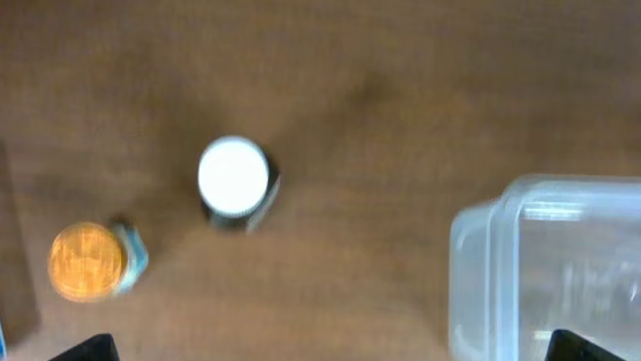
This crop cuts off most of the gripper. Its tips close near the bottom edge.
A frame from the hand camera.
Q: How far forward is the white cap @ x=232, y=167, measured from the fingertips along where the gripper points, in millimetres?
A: 108 mm
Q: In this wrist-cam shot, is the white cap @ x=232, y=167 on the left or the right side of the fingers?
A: left
